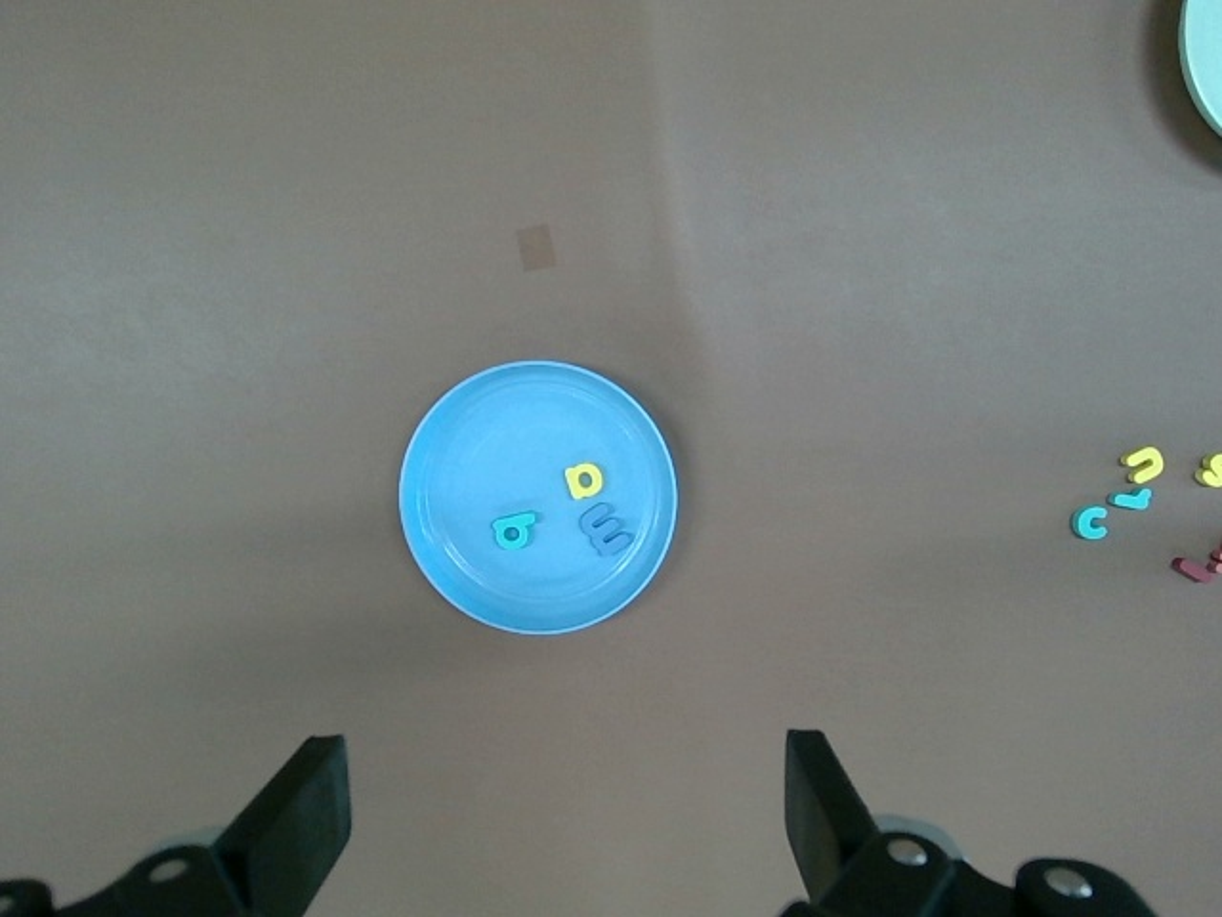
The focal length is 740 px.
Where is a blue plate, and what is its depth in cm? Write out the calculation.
Position in the image: (537, 482)
Endpoints: (400, 497), (676, 497)
Size in the image = 676 - 400 = 276 px
True size ≈ 19.8 cm
Distance = focal length · true size / size in the image = 740 · 19.8 / 276 = 53.1 cm
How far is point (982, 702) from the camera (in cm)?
57.2
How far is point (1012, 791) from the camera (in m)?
0.583
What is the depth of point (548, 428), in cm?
53.9
